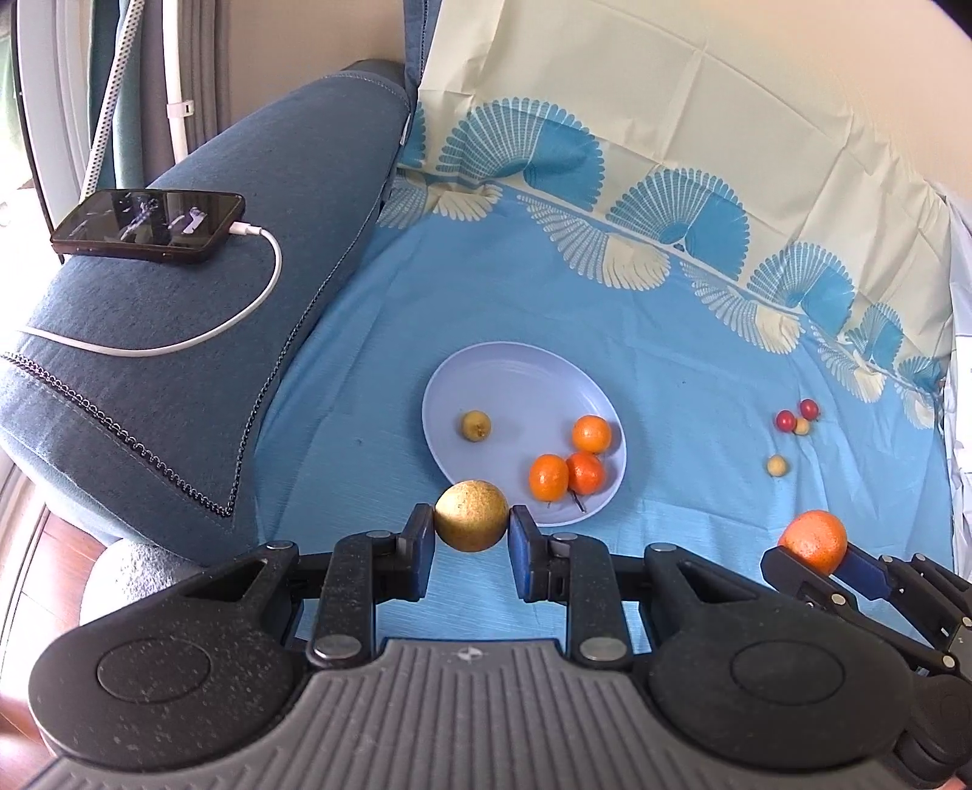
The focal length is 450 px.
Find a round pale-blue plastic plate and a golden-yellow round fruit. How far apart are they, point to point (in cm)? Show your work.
Round pale-blue plastic plate: pixel (531, 393), depth ≈ 43.7 cm
Golden-yellow round fruit: pixel (471, 511), depth ≈ 13.1 cm
Gap across the image ≈ 7.2 cm
Depth gap = 43.7 − 13.1 = 30.6 cm
Straight-line distance = √(gap across the image² + depth gap²) = √(7.2² + 30.6²) = 31.4 cm
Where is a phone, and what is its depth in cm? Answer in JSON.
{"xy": [167, 226], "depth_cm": 23.8}
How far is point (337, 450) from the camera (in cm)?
36.1
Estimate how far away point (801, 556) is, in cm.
15.3
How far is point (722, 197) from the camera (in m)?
0.60
